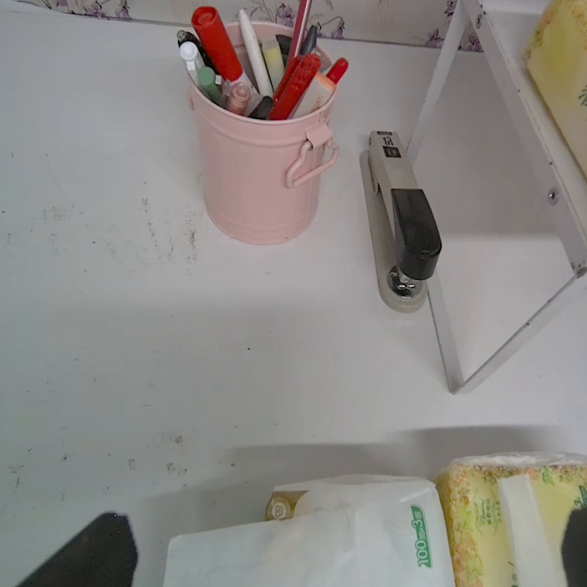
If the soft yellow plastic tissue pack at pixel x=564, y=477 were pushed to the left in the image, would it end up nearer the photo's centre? Yes
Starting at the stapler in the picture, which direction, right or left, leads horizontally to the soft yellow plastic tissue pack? Right
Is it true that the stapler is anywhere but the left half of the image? Yes
